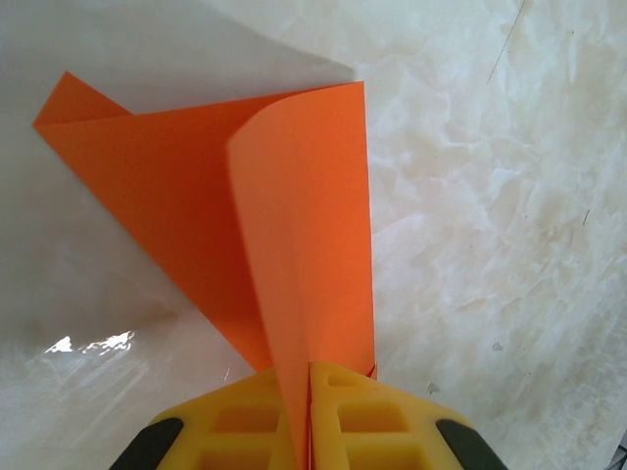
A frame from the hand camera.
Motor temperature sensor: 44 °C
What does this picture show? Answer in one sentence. A yellow gripper with dark pads is holding a folded piece of orange paper above a pale, marbled, shiny surface.
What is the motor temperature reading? 44 °C
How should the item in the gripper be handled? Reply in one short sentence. Hold it lightly so the folded paper doesn't crumple or tear.
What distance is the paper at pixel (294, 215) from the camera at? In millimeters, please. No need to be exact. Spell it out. One hundred fourteen millimetres
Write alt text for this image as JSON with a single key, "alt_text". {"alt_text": "Folded orange paper held in yellow gripper fingers over a glossy marbled surface"}
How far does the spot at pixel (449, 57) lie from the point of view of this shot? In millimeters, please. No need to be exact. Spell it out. One hundred thirty millimetres
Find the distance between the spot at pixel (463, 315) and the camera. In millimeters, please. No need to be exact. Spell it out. One hundred eighty-nine millimetres
